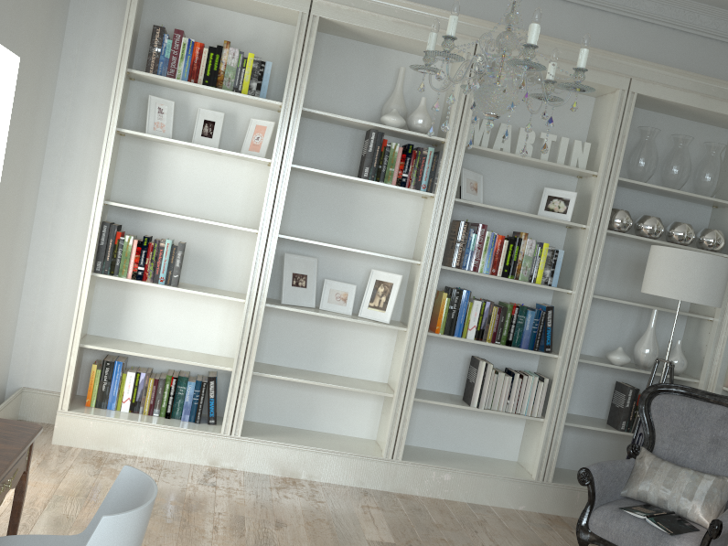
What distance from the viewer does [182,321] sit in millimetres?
4950

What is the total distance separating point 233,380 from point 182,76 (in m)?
1.75

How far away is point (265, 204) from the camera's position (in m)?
4.60

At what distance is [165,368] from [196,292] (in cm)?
64

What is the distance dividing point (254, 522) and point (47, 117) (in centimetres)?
256

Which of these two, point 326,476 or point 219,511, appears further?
point 326,476

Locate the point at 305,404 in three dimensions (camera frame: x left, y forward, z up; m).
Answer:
(0.37, 5.11, -0.83)

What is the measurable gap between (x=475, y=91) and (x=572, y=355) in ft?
8.62

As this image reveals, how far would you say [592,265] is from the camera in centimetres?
493

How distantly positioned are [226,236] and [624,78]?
8.43 ft

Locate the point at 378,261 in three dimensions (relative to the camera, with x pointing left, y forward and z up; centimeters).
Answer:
(-9, 511, 7)

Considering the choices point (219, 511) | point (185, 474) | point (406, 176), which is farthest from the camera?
point (406, 176)

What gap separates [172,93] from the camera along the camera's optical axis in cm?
483

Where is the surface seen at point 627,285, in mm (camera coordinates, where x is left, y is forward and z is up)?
(-1751, 5386, -86)

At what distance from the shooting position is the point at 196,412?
4.79 meters

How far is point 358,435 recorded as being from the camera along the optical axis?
5184 mm

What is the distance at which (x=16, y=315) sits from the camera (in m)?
4.74

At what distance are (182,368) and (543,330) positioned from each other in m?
2.24

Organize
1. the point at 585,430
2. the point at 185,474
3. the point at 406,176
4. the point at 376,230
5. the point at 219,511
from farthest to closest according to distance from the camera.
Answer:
the point at 585,430 → the point at 376,230 → the point at 406,176 → the point at 185,474 → the point at 219,511

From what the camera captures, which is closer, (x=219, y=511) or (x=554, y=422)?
(x=219, y=511)

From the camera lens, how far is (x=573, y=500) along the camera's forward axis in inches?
198

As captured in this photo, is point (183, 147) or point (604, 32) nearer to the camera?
point (183, 147)

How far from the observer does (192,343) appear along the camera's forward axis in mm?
4973
